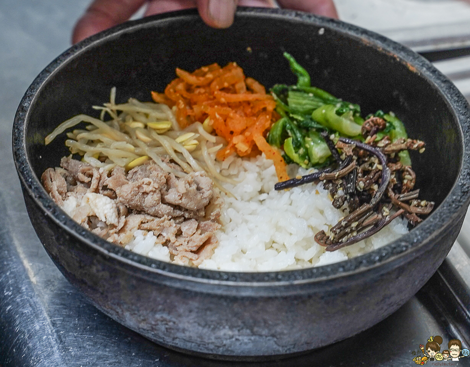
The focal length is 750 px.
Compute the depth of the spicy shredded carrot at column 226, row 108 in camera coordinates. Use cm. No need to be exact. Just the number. 31
